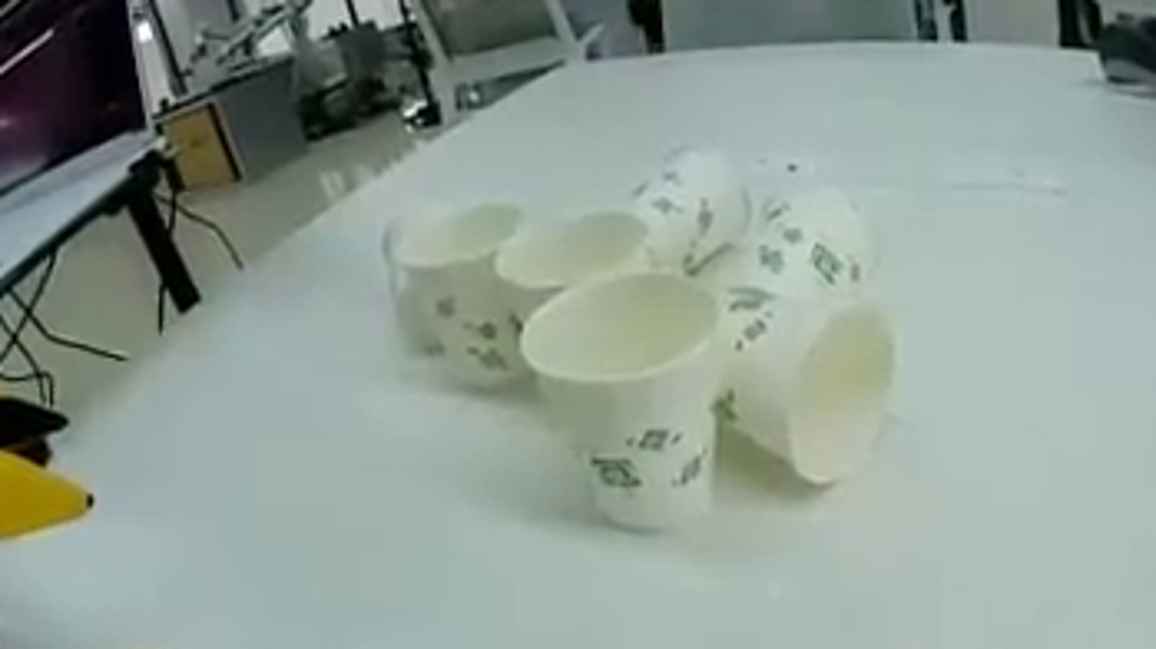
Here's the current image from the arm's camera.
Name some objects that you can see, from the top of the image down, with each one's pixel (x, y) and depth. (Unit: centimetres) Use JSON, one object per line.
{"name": "white paper cup", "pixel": [697, 206], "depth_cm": 40.6}
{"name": "white paper cup", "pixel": [813, 243], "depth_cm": 31.6}
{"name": "white paper cup", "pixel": [544, 259], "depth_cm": 31.8}
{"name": "white paper cup", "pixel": [452, 289], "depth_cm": 34.3}
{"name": "white paper cup", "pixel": [627, 369], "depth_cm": 27.6}
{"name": "white paper cup", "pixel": [809, 382], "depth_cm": 24.0}

